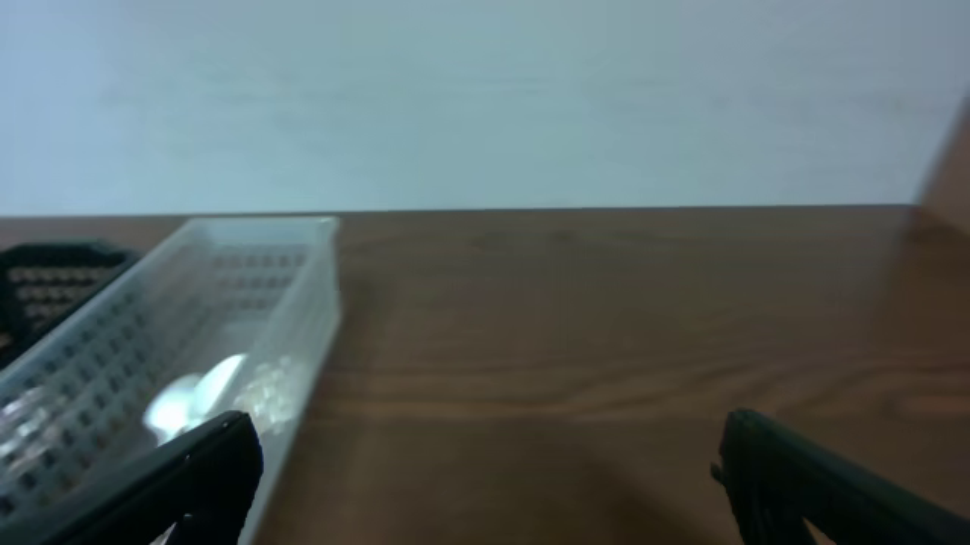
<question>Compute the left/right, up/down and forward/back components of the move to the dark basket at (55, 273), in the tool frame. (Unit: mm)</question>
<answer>left 317, down 81, forward 253</answer>
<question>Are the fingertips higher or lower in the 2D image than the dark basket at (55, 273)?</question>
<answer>lower</answer>
